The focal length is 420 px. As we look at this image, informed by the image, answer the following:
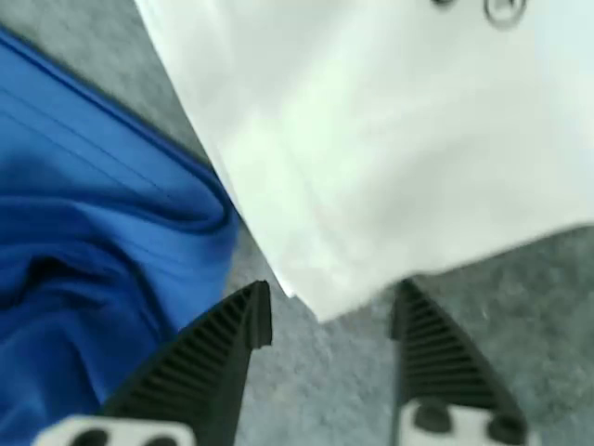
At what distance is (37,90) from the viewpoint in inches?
4.71

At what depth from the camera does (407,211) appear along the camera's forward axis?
0.408 feet

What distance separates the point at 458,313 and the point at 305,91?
96 millimetres

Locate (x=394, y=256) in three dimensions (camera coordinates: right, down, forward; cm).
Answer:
(3.1, 1.0, 13.0)

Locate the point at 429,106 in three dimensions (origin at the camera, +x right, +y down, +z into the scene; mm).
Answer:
(37, -32, 115)

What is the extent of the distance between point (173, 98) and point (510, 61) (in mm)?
94

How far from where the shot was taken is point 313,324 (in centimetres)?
15.5

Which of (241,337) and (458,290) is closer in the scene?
(241,337)

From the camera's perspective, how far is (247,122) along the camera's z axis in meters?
0.12

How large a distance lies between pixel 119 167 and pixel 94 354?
0.05 metres

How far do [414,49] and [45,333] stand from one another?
0.12 meters

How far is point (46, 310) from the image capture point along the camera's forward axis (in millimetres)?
116

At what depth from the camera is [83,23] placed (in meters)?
0.12

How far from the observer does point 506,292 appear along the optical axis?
150 mm

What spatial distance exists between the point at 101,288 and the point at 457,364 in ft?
0.33

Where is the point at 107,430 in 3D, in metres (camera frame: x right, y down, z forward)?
(-0.032, 0.035, 0.071)

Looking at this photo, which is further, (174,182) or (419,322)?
(174,182)

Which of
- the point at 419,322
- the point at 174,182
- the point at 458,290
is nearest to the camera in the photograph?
the point at 419,322

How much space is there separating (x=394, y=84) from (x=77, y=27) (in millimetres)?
90

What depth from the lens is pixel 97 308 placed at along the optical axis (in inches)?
4.91

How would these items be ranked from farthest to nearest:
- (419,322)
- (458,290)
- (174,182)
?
(458,290), (174,182), (419,322)

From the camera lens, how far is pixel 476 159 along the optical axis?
0.389 ft

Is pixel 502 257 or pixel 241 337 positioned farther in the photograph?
pixel 502 257
